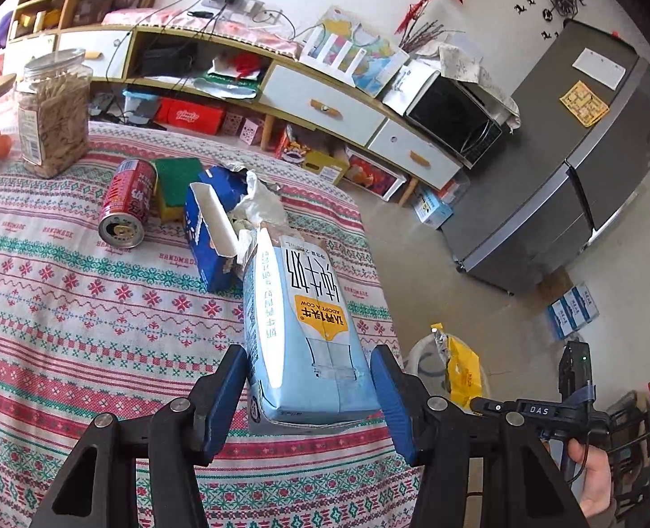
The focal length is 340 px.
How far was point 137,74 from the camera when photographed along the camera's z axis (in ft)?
2.10

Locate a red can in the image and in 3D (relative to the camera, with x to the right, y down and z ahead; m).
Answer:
(125, 201), at (-0.170, -0.057, 0.188)

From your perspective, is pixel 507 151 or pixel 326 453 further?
pixel 507 151

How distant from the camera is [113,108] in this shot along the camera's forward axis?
2.159ft

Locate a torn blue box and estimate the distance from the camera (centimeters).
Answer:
[211,242], 20.3 centimeters

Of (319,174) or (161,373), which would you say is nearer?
(161,373)

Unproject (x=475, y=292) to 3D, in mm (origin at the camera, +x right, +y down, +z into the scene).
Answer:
(793, 139, 1289)

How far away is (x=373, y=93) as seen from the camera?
1.03m

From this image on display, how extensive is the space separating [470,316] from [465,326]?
0.332 feet

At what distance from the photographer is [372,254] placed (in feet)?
3.22

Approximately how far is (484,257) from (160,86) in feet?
5.07

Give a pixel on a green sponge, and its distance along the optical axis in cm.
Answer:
[178, 184], 25.5 cm

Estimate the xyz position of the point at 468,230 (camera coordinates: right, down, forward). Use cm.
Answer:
(74.0, -17.8, 127.6)

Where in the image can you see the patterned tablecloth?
(72,318)

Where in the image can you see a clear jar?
[52, 111]

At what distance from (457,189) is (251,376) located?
1.50 meters

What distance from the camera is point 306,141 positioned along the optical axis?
3.474 feet

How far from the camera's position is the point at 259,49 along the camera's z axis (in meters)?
0.70

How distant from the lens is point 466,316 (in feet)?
3.59

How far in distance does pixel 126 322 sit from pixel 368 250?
33.3 cm

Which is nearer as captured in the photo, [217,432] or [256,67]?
[217,432]

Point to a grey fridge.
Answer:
[566, 165]

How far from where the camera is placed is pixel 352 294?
0.33 m
